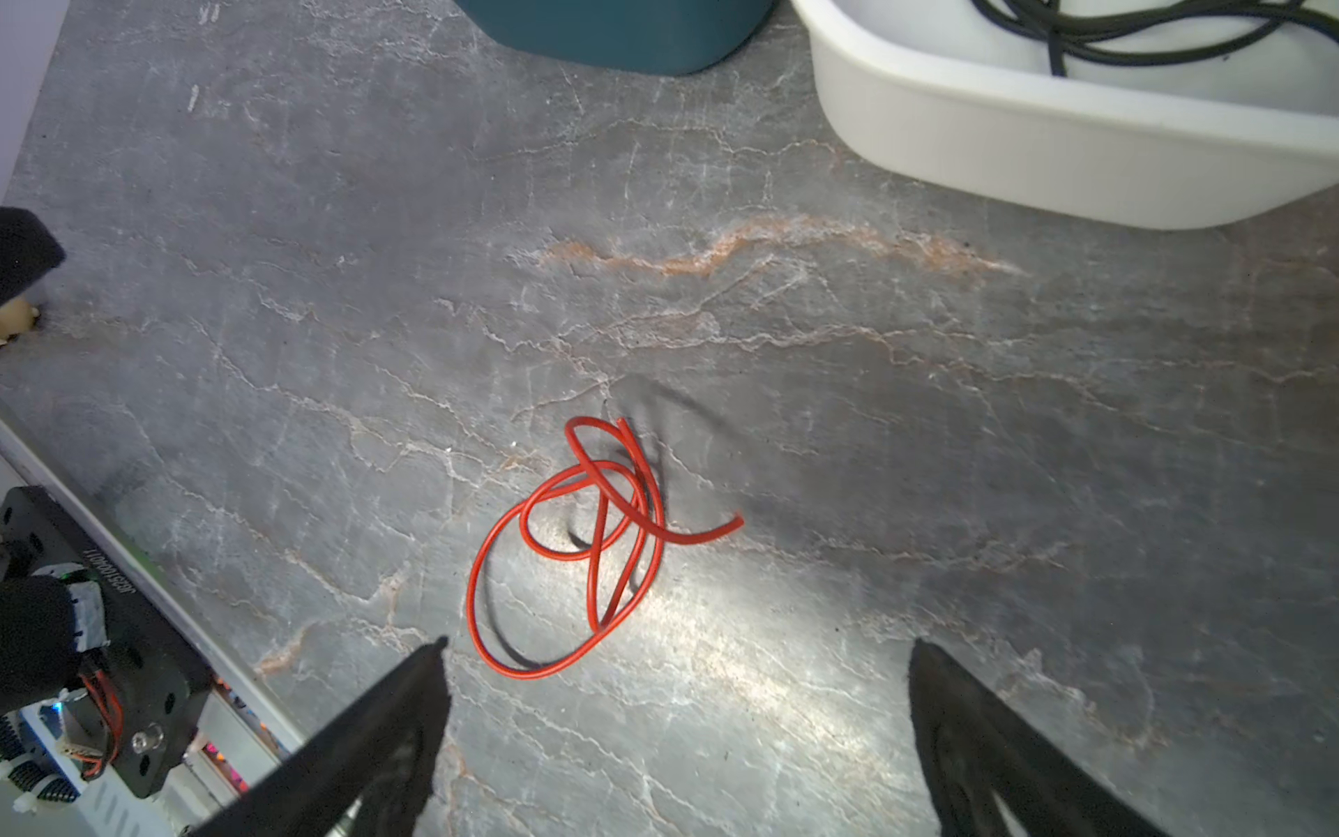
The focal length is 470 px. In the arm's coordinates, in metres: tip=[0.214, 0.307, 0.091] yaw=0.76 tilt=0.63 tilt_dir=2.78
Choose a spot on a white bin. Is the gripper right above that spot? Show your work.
White bin: at (1211, 141)
Going straight down, the gripper lands at: (737, 570)
Error right in the picture ≈ 0.102 m
Error up in the picture ≈ 0.095 m
Picture right, in the arm's axes = (cos(yaw), sin(yaw)) = (cos(0.76), sin(0.76)) = (0.725, 0.689)
Picture up, in the arm's axes = (-sin(yaw), cos(yaw)) = (-0.689, 0.725)
Move = error right * picture right + error up * picture up = 0.102 * (0.725, 0.689) + 0.095 * (-0.689, 0.725) = (0.008, 0.139) m
New position = tip + move = (0.214, 0.307) + (0.008, 0.139) = (0.222, 0.446) m
Length of the move = sqrt(0.008^2 + 0.139^2) = 0.139 m
Lined up (within 0.02 m)? 0.139 >= 0.02, so no
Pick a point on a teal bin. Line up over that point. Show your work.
Teal bin: at (644, 36)
Going straight down, the gripper lands at: (737, 570)
Error right in the picture ≈ -0.023 m
Error up in the picture ≈ 0.172 m
Picture right, in the arm's axes = (cos(yaw), sin(yaw)) = (cos(0.76), sin(0.76)) = (0.725, 0.689)
Picture up, in the arm's axes = (-sin(yaw), cos(yaw)) = (-0.689, 0.725)
Move = error right * picture right + error up * picture up = -0.023 * (0.725, 0.689) + 0.172 * (-0.689, 0.725) = (-0.135, 0.109) m
New position = tip + move = (0.214, 0.307) + (-0.135, 0.109) = (0.079, 0.416) m
Length of the move = sqrt((-0.135)^2 + 0.109^2) = 0.174 m
Already lined up (within 0.02 m)? 0.174 >= 0.02, so no
